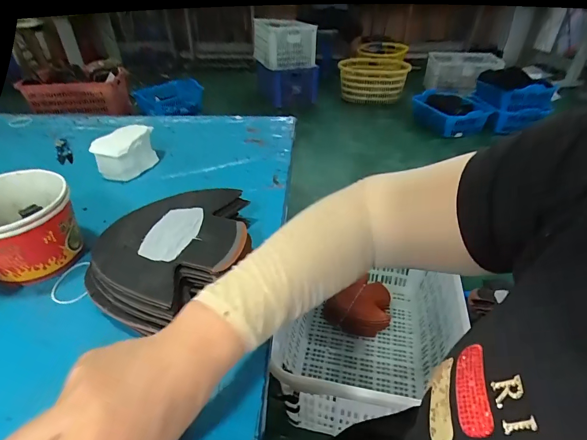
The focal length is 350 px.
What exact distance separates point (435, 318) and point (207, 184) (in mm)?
838

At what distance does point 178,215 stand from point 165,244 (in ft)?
0.182

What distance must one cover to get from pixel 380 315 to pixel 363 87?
6.461 feet

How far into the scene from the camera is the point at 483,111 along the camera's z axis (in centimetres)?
235.9

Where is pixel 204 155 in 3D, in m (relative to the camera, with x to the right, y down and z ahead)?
(-0.169, -0.123, 0.663)

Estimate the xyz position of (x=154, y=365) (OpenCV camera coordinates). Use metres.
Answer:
(-0.082, 0.086, 0.206)

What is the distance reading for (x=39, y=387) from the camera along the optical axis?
1.005 ft

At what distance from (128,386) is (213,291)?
0.081 metres

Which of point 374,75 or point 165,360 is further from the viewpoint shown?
point 374,75

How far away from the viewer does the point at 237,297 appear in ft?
0.803

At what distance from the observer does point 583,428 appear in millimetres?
137

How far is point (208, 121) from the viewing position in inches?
30.67

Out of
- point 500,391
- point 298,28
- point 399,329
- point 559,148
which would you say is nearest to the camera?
point 500,391

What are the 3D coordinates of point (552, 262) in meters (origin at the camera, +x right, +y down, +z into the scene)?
(0.129, 0.021, 0.174)

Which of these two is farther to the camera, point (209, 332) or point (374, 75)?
point (374, 75)

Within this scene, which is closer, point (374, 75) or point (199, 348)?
point (199, 348)

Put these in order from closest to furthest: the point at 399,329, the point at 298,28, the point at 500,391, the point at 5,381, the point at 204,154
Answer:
the point at 500,391 < the point at 5,381 < the point at 204,154 < the point at 399,329 < the point at 298,28

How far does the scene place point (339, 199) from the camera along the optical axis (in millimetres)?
305

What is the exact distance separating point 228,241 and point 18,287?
0.243 m

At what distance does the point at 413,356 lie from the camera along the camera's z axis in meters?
1.150

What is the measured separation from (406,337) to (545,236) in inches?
44.05

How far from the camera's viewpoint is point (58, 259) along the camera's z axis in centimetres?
40.4

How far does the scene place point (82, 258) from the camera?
43.1cm
